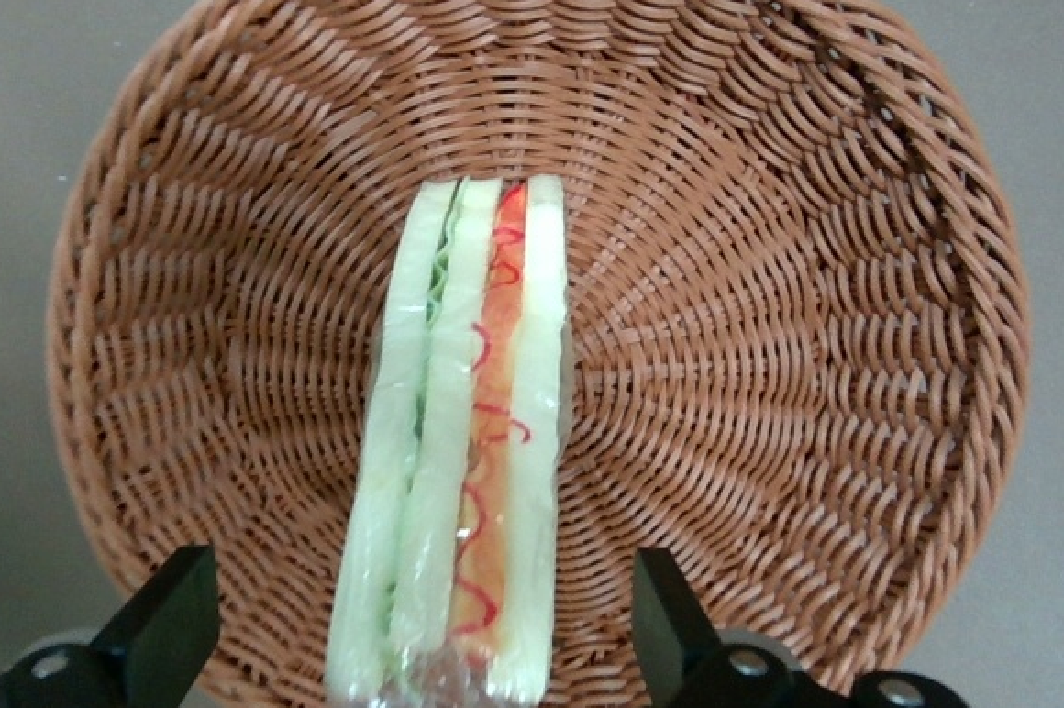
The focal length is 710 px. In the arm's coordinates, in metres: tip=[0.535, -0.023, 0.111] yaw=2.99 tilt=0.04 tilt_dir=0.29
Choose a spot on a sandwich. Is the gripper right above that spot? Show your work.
Sandwich: pixel (463, 433)
Going straight down, the gripper lands at: (431, 558)
Offset right in the picture ≈ 0.007 m
Offset up in the picture ≈ 0.022 m
Picture right, in the arm's axes = (cos(yaw), sin(yaw)) = (cos(2.99), sin(2.99)) = (-0.989, 0.151)
Picture up, in the arm's axes = (-sin(yaw), cos(yaw)) = (-0.151, -0.989)
Move = offset right · picture right + offset up · picture up = 0.007 · (-0.989, 0.151) + 0.022 · (-0.151, -0.989) = (-0.010, -0.021) m
Target = tip + move = (0.535, -0.023) + (-0.010, -0.021) = (0.525, -0.044) m
Length of the move = √((-0.010)² + (-0.021)²) = 0.023 m
Lined up (within 0.02 m)? 0.023 ≥ 0.02, so no
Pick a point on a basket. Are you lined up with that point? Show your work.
Basket: pixel (222, 250)
Going straight down, the gripper lands at: (431, 558)
Offset right in the picture ≈ -0.081 m
Offset up in the picture ≈ 0.065 m
Picture right, in the arm's axes = (cos(yaw), sin(yaw)) = (cos(2.99), sin(2.99)) = (-0.989, 0.151)
Picture up, in the arm's axes = (-sin(yaw), cos(yaw)) = (-0.151, -0.989)
Move = offset right · picture right + offset up · picture up = -0.081 · (-0.989, 0.151) + 0.065 · (-0.151, -0.989) = (0.070, -0.077) m
Target = tip + move = (0.535, -0.023) + (0.070, -0.077) = (0.605, -0.100) m
Length of the move = √(0.070² + (-0.077)²) = 0.104 m
Lined up (within 0.02 m)? 0.104 ≥ 0.02, so no
